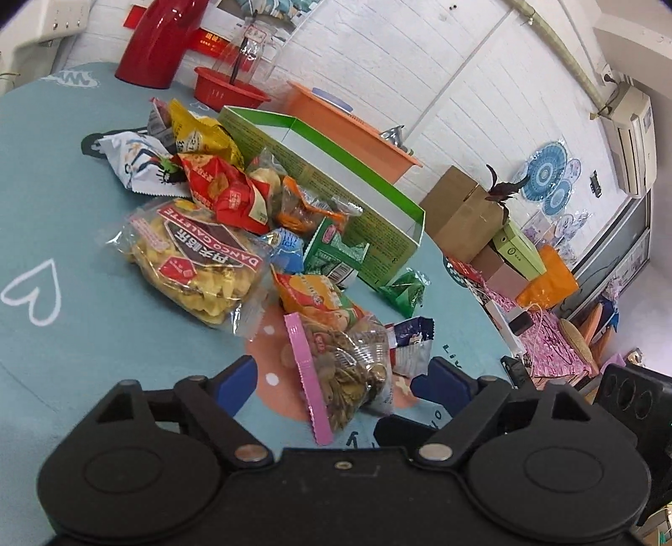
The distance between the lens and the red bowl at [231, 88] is 46.2 centimetres.
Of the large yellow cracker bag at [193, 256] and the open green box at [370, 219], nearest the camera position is the large yellow cracker bag.
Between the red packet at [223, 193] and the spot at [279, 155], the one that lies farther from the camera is the spot at [279, 155].
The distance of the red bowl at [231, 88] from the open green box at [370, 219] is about 40.7 centimetres.
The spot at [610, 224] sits 156.9 centimetres from the camera.
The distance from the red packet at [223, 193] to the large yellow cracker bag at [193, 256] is 7.0 centimetres.
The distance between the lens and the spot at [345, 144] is 54.5 centimetres.
